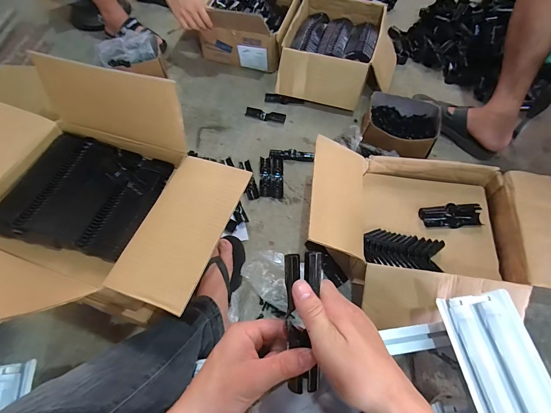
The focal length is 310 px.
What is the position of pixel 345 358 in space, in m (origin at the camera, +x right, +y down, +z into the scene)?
(0.056, 0.122, 0.247)

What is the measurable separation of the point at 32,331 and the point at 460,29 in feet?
5.034

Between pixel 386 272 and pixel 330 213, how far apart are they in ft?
0.531

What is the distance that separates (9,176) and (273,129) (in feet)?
2.201

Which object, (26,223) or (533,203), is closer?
(26,223)

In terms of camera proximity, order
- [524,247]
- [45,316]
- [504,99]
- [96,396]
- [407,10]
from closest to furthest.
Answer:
1. [96,396]
2. [524,247]
3. [45,316]
4. [504,99]
5. [407,10]

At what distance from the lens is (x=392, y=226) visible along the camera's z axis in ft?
2.259

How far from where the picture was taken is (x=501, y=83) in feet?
2.742

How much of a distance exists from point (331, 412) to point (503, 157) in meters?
0.868

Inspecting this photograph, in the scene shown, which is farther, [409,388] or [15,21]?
[15,21]

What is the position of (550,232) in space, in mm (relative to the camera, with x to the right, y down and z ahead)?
(571, 55, 639)

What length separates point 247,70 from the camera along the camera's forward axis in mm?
1105

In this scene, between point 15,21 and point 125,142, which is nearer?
point 125,142

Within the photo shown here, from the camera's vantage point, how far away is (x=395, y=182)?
2.587ft

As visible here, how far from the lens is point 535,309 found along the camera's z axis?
70.8cm

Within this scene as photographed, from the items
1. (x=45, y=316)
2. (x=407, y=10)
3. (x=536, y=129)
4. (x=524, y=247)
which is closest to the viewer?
(x=524, y=247)

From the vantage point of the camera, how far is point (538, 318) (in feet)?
2.287

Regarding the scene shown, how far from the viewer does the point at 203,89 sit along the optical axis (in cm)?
107.6

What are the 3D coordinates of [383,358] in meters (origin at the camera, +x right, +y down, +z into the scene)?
(0.092, 0.130, 0.262)

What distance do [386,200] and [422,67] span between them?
0.699m

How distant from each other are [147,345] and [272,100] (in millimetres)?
834

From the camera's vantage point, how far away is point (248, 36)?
1002mm

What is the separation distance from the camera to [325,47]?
3.427 ft
